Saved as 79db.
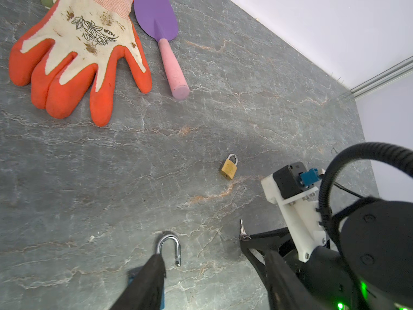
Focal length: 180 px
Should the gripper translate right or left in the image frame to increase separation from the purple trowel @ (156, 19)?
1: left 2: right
2
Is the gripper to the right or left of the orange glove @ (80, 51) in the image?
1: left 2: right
2
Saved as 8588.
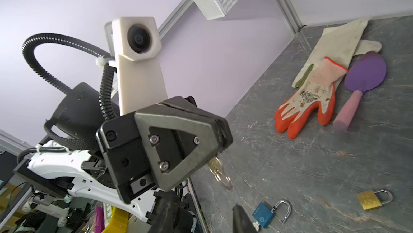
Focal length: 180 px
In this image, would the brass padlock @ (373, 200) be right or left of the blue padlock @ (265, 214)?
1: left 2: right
2
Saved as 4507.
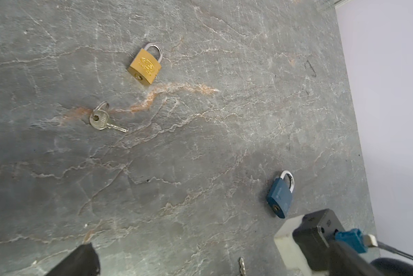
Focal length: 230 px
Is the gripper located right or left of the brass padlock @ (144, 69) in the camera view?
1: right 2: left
1
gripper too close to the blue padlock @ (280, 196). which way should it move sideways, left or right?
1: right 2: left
2
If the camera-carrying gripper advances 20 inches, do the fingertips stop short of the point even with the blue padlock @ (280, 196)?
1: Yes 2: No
2
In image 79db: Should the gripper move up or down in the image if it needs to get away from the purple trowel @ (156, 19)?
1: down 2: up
1
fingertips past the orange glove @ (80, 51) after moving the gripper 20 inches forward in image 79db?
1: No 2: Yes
2
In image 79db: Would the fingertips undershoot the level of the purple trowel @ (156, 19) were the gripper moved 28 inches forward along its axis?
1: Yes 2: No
2
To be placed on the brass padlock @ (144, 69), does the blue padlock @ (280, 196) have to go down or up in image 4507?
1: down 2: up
2
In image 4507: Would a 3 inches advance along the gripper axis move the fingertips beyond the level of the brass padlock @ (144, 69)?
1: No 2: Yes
1
